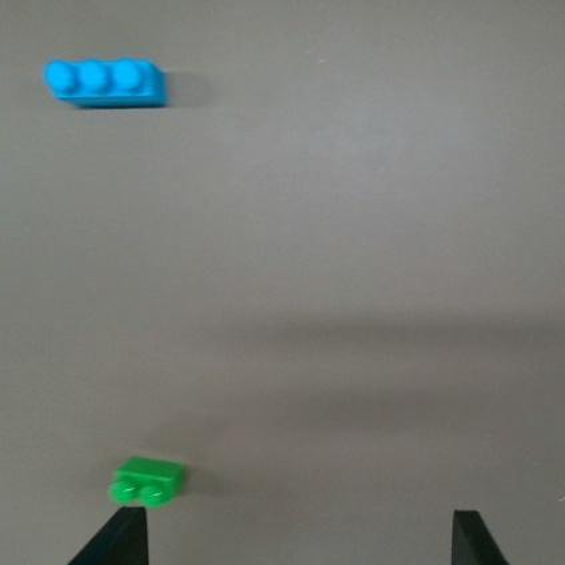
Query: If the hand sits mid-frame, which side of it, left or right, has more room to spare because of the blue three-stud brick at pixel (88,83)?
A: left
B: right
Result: B
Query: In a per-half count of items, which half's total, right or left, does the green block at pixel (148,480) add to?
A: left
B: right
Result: A
